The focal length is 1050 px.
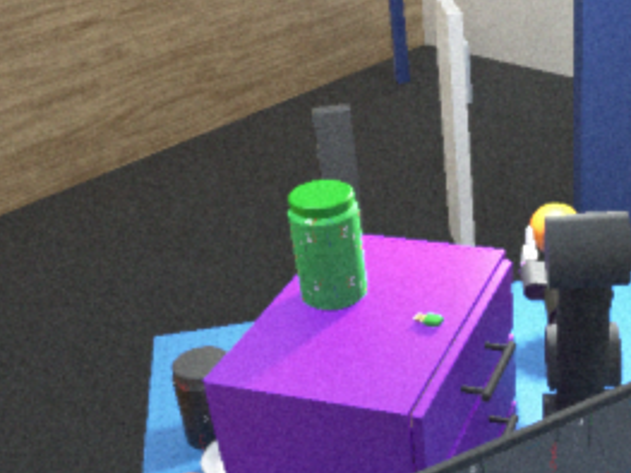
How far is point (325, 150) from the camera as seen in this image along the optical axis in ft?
9.271

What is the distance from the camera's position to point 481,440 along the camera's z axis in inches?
48.33

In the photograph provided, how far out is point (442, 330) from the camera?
44.88 inches

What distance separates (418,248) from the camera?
4.301ft

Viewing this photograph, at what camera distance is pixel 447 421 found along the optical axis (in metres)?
1.098

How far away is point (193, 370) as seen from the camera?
1.485m

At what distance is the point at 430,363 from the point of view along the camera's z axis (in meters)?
1.086

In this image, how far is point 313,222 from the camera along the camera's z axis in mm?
1151

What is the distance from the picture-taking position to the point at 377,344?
1131 mm
